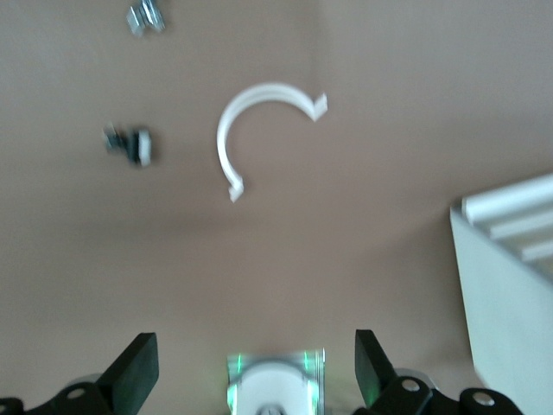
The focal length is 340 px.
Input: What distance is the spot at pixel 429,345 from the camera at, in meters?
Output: 0.652 m.
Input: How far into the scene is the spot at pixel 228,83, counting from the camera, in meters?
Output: 0.472 m.
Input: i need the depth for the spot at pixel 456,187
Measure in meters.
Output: Approximately 0.534 m.
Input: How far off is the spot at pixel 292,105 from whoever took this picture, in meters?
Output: The depth is 0.485 m.
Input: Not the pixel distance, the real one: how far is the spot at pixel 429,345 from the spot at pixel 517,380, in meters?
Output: Just about 0.171 m.
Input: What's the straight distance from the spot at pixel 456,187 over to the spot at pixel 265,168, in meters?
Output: Somewhere around 0.307 m.
